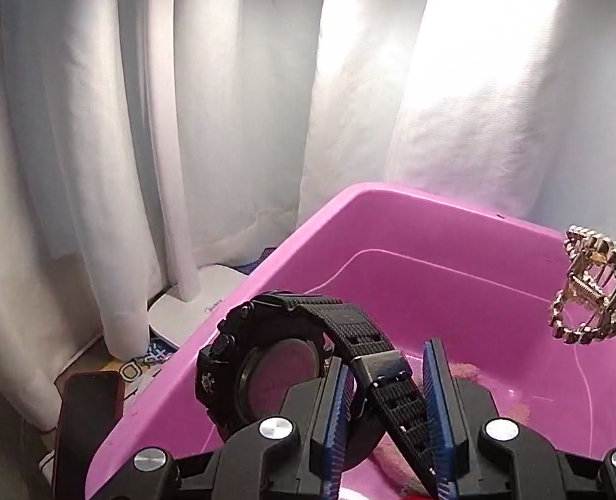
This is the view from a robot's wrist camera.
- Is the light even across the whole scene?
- No, the curtain near the top right is brightly lit while the lower left is much dimmer.
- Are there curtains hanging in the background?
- Yes, pale curtains hang behind everything else.
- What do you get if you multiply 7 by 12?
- Multiplying 7 by 12 gives 84.
- Which one's further back, the clip at pixel (598, 287) or the spot at pixel (130, 261)?
- the spot at pixel (130, 261)
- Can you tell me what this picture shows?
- A two-fingered gripper is at a black wristwatch by a pink plastic tub, with a gold-coloured hair clip on the tub's far side and pale curtains behind.
